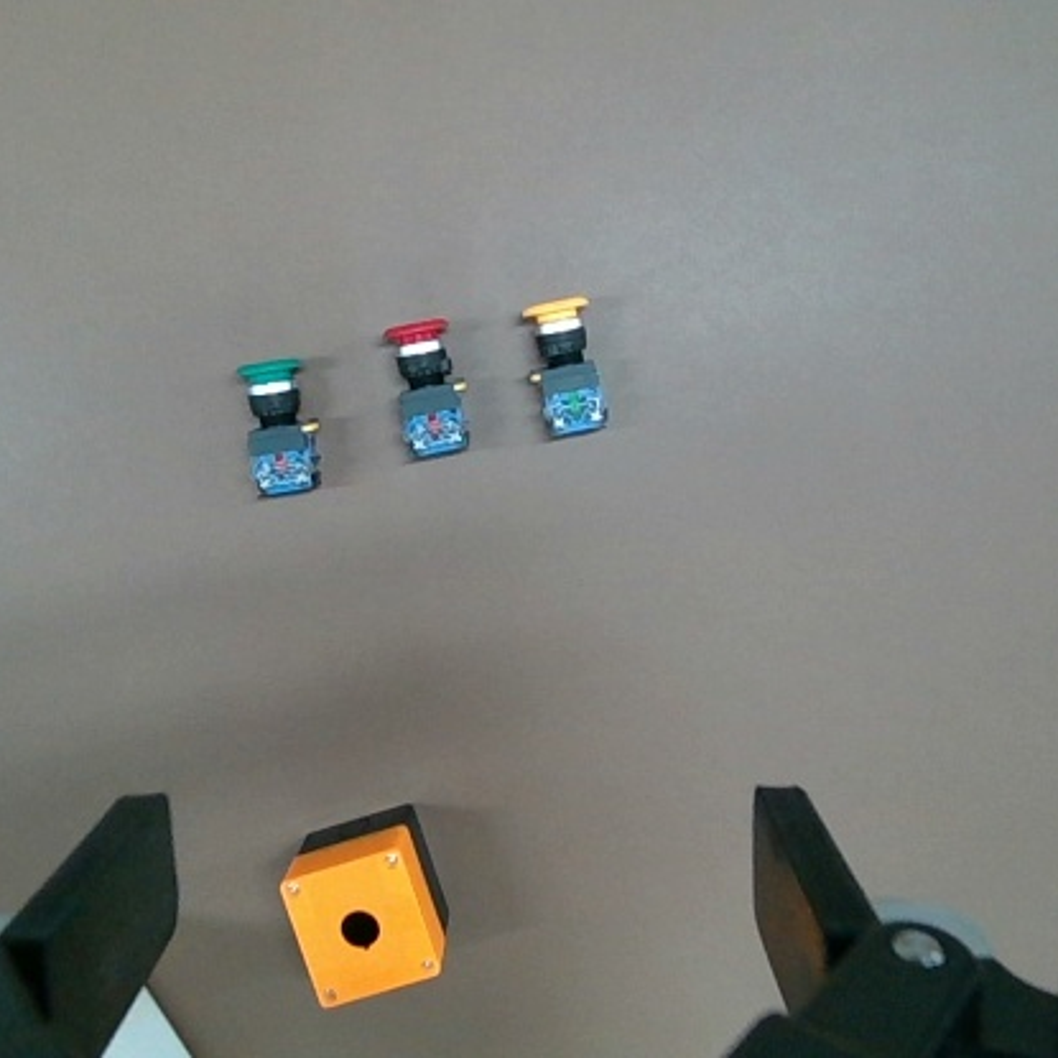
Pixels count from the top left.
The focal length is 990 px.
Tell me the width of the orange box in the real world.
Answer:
0.084 meters
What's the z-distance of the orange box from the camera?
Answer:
0.555 meters
